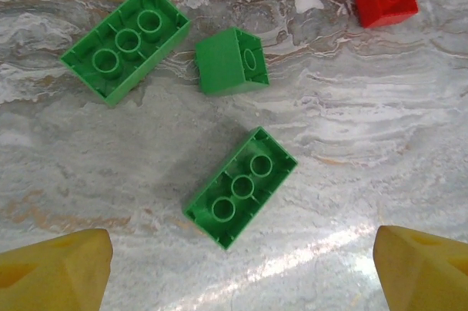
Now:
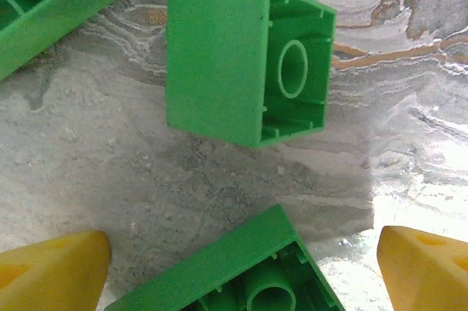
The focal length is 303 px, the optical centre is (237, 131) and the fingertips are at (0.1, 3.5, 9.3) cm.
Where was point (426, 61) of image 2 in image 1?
[306, 53]
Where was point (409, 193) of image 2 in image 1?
[321, 115]
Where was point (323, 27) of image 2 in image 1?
[257, 44]
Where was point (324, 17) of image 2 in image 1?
[256, 40]
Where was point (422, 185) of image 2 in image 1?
[326, 109]
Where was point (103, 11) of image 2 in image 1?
[164, 58]
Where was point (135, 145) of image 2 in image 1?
[187, 115]
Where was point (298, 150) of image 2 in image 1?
[262, 103]
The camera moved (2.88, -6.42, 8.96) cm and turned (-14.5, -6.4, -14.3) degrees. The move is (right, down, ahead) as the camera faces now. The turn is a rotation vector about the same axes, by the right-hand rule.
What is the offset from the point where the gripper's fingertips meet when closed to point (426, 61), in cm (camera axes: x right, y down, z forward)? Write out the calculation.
Same point in image 1: (306, 53)
Lens distortion: small
Without the rotation = (306, 53) rotated by (14.5, 6.4, 14.3) degrees = (382, -13)
Parallax in y = -13 - 61 = -74 px
Pixels from centre = -13 - 131 = -144 px
Depth = (focal length * move down - pixels from centre * move ahead) / parallax = (303 * (-6.42) - (-144) * 8.96) / (-74) = (-1945.26 - (-1290.24)) / (-74) = -655.02 / (-74) = 8.9 cm
Right of the camera = (x - centre x) * depth / focal length = (426 - 237) * 8.9 / 303 = 5.6 cm
Down from the camera = (y - centre y) * depth / focal length = (61 - 131) * 8.9 / 303 = -2.1 cm
Offset = (right, down, depth) - fingertips = (5.6, -2.1, 8.9) - (0.1, 3.5, 9.3) = (5.5, -5.6, -0.4) cm
Between the fingers? no
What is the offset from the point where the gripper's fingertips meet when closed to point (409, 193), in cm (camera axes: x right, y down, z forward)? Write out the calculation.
Same point in image 1: (321, 115)
Lens distortion: small
Without the rotation = (321, 115) rotated by (14.5, 6.4, 14.3) degrees = (374, 62)
Parallax in y = 62 - 193 = -131 px
Pixels from centre = 62 - 131 = -69 px
Depth = (focal length * move down - pixels from centre * move ahead) / parallax = (303 * (-6.42) - (-69) * 8.96) / (-131) = (-1945.26 - (-618.24)) / (-131) = -1327.02 / (-131) = 10.1 cm
Right of the camera = (x - centre x) * depth / focal length = (409 - 237) * 10.1 / 303 = 5.7 cm
Down from the camera = (y - centre y) * depth / focal length = (193 - 131) * 10.1 / 303 = 2.1 cm
Offset = (right, down, depth) - fingertips = (5.7, 2.1, 10.1) - (0.1, 3.5, 9.3) = (5.6, -1.4, 0.8) cm
Between the fingers? no
